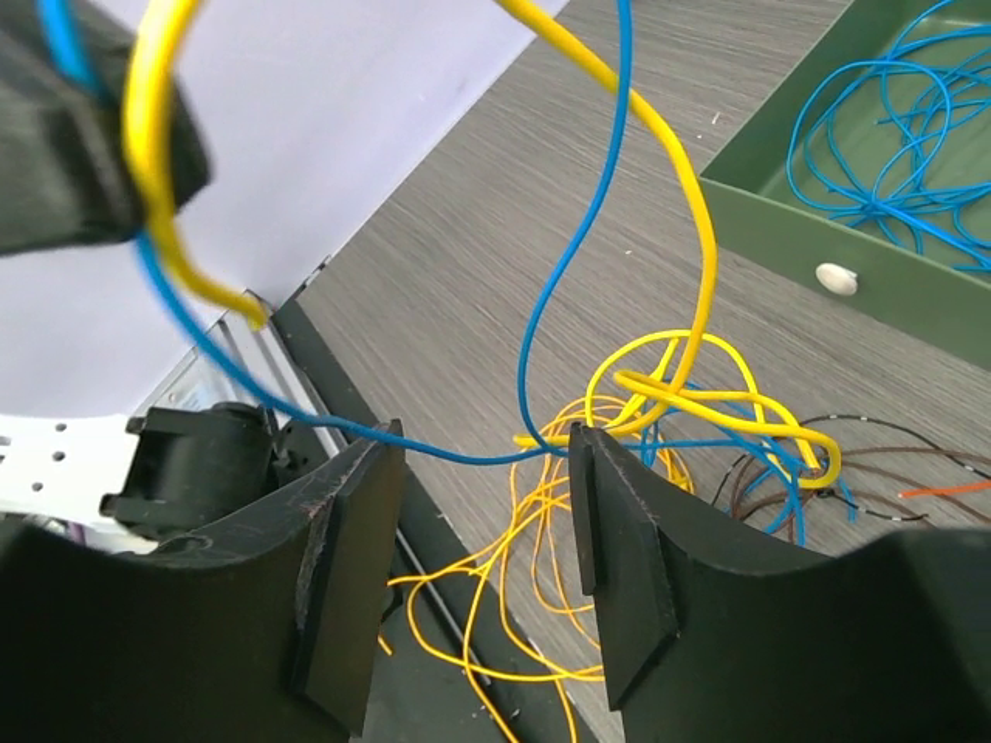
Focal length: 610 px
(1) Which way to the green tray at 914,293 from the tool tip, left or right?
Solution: right
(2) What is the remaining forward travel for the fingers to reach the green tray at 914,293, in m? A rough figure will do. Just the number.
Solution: 0.12
